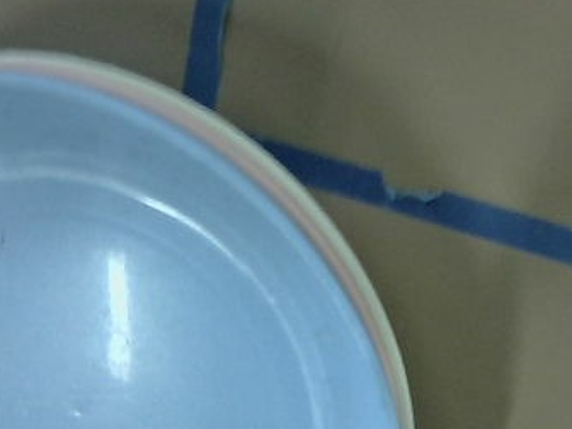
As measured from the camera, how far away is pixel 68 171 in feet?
0.740

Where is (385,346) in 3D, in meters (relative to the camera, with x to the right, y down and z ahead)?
(0.025, 0.033, 0.195)

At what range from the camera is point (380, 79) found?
0.669 feet

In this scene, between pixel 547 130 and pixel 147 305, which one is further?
pixel 147 305

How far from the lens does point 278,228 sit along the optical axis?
200 mm

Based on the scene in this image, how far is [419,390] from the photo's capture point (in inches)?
9.02

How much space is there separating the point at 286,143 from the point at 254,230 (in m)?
0.026

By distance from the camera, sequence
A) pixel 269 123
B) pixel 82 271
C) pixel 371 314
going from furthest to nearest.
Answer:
pixel 82 271
pixel 269 123
pixel 371 314

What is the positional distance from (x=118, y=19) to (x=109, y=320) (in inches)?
3.43

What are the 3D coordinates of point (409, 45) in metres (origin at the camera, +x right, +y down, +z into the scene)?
(0.031, -0.043, 0.199)

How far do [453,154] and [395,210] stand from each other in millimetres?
22

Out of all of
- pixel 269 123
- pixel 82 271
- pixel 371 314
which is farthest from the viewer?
pixel 82 271

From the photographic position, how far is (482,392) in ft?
0.734

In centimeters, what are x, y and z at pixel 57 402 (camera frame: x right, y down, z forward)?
(-7.2, 5.9, 25.4)

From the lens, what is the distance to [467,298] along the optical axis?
216mm

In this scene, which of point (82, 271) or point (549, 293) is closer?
point (549, 293)

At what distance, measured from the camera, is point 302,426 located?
228mm

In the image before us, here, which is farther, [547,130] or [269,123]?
[269,123]

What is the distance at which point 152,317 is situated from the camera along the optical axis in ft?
0.777

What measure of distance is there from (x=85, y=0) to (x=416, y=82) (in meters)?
0.092

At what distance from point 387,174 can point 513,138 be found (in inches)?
1.35

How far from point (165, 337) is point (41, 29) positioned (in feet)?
0.309

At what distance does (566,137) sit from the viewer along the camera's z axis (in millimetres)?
195
